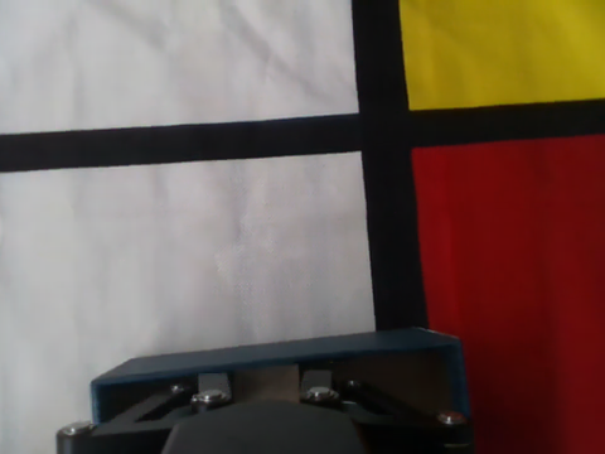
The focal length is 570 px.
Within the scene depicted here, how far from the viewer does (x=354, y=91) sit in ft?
1.017

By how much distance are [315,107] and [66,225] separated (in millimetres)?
145

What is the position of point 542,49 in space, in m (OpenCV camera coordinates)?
(0.132, -0.097, 0.320)

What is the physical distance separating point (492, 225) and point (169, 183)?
17.2 centimetres

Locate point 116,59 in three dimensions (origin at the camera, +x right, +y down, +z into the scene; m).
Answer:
(-0.100, -0.090, 0.302)

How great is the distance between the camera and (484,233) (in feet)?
1.007

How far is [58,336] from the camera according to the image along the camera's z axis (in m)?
0.286

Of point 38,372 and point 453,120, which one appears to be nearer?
point 38,372

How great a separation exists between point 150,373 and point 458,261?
0.565 feet

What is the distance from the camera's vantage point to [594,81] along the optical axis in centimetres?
32.0

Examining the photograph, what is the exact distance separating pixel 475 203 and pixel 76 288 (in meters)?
0.214

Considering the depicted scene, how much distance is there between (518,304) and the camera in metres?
0.304

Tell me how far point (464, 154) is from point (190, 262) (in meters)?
0.157

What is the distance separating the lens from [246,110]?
0.999 ft

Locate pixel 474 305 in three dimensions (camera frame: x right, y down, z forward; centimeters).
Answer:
(9.0, 4.1, 30.3)

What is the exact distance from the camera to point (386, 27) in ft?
1.033

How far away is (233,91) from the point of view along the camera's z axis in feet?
1.000

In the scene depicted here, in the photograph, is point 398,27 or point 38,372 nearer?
point 38,372

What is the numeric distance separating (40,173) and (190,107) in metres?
0.086

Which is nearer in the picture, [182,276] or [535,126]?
[182,276]

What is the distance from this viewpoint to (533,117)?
316 millimetres
